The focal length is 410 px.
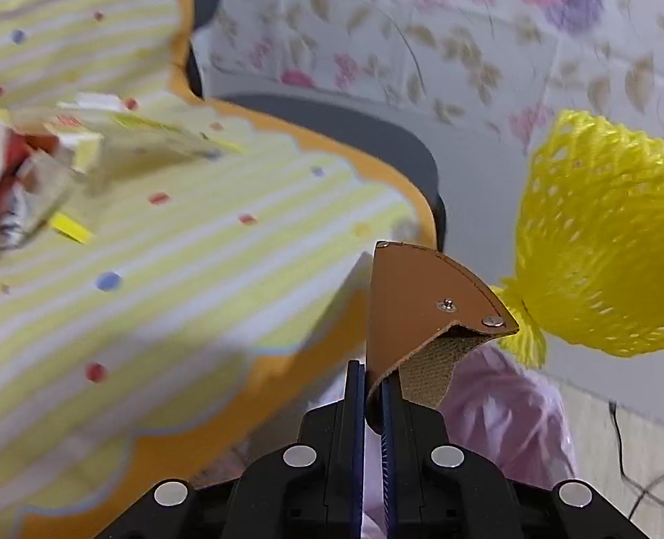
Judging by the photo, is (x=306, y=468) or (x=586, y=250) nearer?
(x=306, y=468)

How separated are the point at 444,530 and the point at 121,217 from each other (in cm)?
28.5

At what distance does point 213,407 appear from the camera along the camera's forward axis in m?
0.20

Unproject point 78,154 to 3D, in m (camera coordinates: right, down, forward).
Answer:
(-0.185, -0.082, 0.250)

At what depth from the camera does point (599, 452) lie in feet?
1.98

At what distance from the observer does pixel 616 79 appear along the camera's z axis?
0.41 meters

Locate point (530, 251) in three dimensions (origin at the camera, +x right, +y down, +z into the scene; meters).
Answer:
(0.107, -0.010, 0.205)

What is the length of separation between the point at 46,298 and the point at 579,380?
2.784 ft

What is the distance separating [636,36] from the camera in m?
0.36

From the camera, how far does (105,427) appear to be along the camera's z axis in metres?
0.16

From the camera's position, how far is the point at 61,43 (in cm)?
33.5

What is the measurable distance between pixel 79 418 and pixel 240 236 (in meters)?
0.15

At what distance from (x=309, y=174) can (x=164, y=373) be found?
0.635ft

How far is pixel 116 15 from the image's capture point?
0.37 m

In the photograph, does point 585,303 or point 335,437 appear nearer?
point 335,437

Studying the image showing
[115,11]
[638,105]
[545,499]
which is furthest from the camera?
[638,105]

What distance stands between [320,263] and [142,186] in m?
0.17

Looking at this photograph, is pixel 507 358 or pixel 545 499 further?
pixel 507 358

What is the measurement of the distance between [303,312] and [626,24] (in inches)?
20.66

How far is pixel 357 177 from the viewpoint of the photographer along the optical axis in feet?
1.03

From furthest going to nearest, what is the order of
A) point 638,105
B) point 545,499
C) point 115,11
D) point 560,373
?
point 560,373 > point 638,105 > point 115,11 > point 545,499

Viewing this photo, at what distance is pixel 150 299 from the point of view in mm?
210

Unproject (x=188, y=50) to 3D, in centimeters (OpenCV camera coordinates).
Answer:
(-19.6, -28.8, 47.1)
